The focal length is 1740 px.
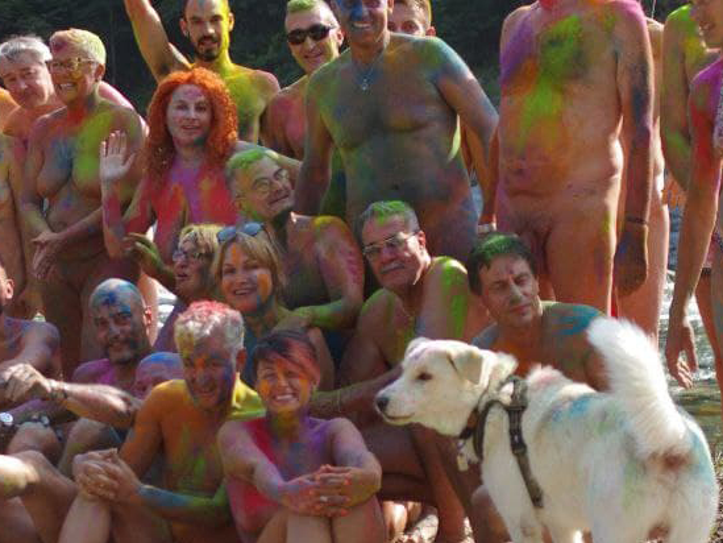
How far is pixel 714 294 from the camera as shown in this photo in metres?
5.37

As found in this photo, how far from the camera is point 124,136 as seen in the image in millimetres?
7327

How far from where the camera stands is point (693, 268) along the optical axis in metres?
5.64

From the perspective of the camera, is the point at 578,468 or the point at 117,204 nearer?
the point at 578,468

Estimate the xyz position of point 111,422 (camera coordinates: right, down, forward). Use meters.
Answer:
(-0.83, 0.50, 5.78)

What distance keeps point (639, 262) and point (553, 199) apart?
0.40m

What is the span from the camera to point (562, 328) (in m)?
5.55

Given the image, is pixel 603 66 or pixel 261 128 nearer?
pixel 603 66

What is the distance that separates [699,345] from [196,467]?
9965mm

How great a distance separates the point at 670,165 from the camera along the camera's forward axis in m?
6.40

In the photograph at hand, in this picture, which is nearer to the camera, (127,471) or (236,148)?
(127,471)

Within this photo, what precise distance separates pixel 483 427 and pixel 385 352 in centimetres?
109

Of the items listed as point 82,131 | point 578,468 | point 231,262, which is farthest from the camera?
point 82,131

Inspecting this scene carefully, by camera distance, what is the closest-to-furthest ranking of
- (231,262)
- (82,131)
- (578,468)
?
(578,468) → (231,262) → (82,131)

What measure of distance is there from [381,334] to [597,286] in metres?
0.80

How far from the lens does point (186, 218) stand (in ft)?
22.4

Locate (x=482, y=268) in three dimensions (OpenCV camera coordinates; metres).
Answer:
(0.38, -0.01, 5.56)

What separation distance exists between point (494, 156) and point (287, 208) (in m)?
0.80

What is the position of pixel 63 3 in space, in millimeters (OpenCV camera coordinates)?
(-6957, -6275, 40242)

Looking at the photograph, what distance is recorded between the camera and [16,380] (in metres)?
5.46

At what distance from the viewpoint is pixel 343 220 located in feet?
22.0

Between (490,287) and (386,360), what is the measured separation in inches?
30.3

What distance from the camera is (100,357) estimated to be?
6739 mm
